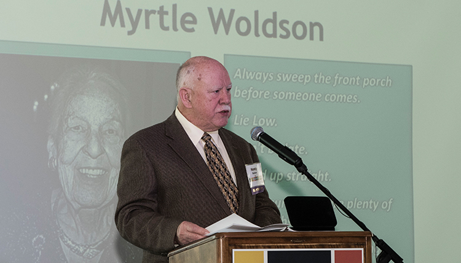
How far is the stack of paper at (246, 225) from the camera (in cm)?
419.5
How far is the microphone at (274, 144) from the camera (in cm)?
540.2
